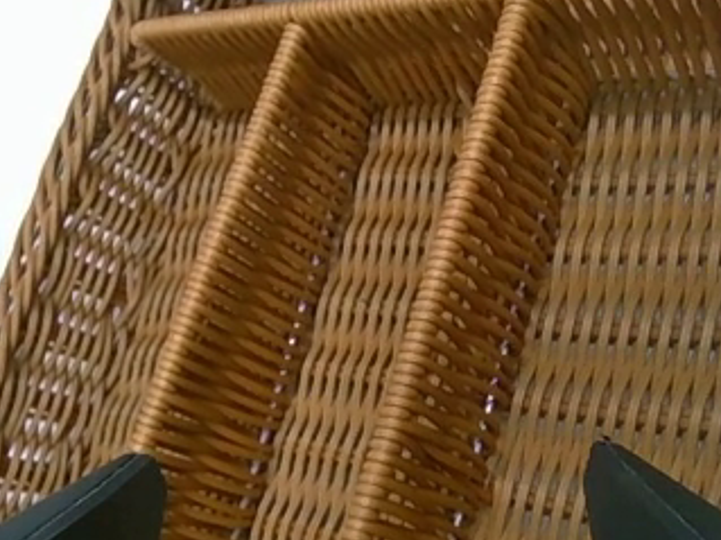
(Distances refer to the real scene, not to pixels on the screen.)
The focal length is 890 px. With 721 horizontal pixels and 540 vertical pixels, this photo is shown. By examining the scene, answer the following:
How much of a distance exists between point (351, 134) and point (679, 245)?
0.126 meters

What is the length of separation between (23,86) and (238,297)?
302mm

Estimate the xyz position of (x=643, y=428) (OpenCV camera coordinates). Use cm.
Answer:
(7.5, 4.2, 23.1)

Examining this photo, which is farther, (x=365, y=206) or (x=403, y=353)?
(x=365, y=206)

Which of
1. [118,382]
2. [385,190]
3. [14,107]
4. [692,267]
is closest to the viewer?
[692,267]

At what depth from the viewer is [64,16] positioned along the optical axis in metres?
0.527

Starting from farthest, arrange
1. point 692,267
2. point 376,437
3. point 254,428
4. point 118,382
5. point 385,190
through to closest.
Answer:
point 118,382 > point 385,190 > point 254,428 > point 692,267 > point 376,437

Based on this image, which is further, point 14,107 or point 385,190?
point 14,107

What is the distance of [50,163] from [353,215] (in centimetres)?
12.0

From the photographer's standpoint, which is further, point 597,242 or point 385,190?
point 385,190

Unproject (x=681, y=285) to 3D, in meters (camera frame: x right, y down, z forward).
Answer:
(0.087, 0.004, 0.239)

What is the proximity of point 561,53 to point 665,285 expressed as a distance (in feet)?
0.241

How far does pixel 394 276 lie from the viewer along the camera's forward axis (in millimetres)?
300

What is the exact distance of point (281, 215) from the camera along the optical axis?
29.7cm

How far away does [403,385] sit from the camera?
21.6 cm

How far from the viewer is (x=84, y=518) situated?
11.2 centimetres

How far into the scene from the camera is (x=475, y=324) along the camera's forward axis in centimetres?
23.7

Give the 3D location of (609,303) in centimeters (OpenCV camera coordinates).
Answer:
(7.0, 1.0, 24.9)

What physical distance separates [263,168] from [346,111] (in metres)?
0.045

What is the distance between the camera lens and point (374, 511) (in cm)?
20.7

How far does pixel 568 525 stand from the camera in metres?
0.232

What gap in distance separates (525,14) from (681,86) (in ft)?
0.180

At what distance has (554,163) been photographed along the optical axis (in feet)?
0.866
